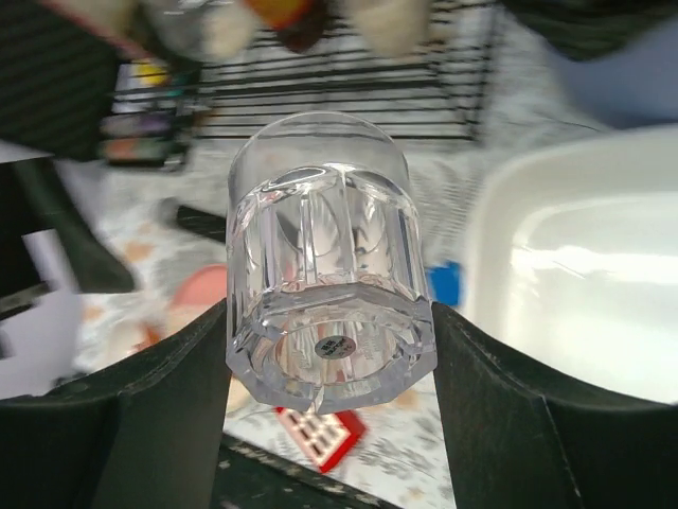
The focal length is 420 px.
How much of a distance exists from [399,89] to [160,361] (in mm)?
475

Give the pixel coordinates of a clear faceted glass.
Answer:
[328,308]

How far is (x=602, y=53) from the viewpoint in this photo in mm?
218

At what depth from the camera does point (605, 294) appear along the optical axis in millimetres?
367

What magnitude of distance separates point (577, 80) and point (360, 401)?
29.1 cm

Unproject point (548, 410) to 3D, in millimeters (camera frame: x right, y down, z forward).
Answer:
(31, 23, 62)

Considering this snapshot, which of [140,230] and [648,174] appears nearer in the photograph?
[648,174]

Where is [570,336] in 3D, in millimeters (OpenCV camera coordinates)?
(211, 71, 377)

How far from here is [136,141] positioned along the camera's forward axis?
68.7 centimetres

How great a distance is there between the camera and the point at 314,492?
49.9 centimetres

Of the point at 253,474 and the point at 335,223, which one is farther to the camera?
the point at 253,474

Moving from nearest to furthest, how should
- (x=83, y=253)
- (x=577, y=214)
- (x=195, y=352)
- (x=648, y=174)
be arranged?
(x=195, y=352), (x=83, y=253), (x=648, y=174), (x=577, y=214)

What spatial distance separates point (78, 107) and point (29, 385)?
515 millimetres

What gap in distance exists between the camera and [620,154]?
317 mm

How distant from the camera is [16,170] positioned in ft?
0.923

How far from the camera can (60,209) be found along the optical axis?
0.920ft

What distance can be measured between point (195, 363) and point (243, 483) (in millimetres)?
541

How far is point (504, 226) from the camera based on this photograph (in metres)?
0.396
